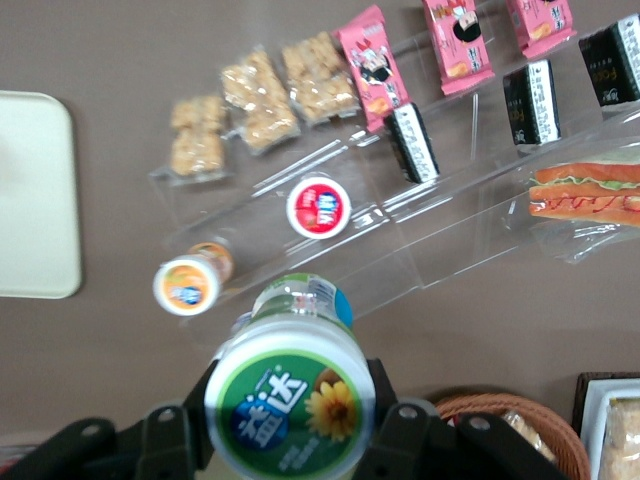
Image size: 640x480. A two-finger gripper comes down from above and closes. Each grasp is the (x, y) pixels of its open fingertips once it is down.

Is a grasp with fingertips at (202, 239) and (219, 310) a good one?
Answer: Yes

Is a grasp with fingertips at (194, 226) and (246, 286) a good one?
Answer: No

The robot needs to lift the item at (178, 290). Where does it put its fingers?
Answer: [[169, 249], [224, 306]]

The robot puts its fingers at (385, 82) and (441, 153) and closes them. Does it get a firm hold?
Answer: No

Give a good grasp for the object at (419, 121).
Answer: [[384, 156], [431, 135]]

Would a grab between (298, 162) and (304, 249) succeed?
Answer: Yes

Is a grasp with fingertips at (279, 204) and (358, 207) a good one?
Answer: Yes

